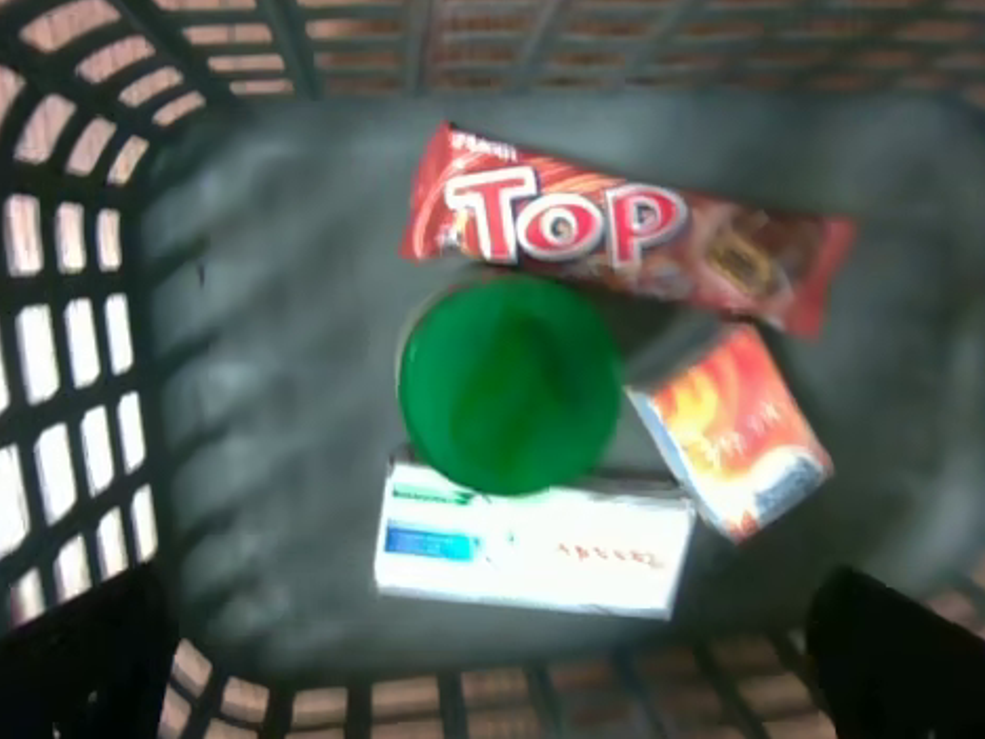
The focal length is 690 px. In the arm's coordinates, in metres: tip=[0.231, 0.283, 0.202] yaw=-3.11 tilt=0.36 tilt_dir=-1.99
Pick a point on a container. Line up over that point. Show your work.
Container: at (510, 386)
Spot straight below the gripper: (423, 428)
Offset right in the picture ~ 0.024 m
Offset up in the picture ~ 0.012 m
Picture right, in the arm's axes = (cos(yaw), sin(yaw)) = (cos(-3.11), sin(-3.11)) = (-1.000, -0.032)
Picture up, in the arm's axes = (-sin(yaw), cos(yaw)) = (0.032, -1.000)
Move = offset right * picture right + offset up * picture up = 0.024 * (-1.000, -0.032) + 0.012 * (0.032, -1.000) = (-0.024, -0.013) m
New position = tip + move = (0.231, 0.283) + (-0.024, -0.013) = (0.207, 0.270) m
Distance to move = sqrt((-0.024)**2 + (-0.013)**2) = 0.027 m
Lined up before the move (within 0.02 m)? 0.027 >= 0.02, so no
